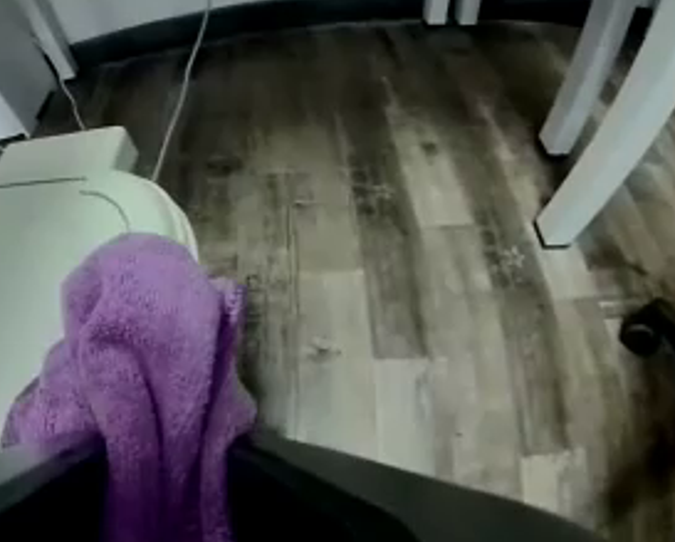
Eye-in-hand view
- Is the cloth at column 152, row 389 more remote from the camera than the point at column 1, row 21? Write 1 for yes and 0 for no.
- 0
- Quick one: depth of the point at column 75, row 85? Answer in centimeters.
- About 85.4 centimeters from the camera.
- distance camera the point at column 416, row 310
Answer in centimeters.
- Looks like 58.8 centimeters.
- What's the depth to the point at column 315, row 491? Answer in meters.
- The depth is 0.075 meters.
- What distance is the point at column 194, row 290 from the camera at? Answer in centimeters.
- 9.6 centimeters.
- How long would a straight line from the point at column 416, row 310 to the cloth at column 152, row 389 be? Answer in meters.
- Best guess: 0.530 meters.
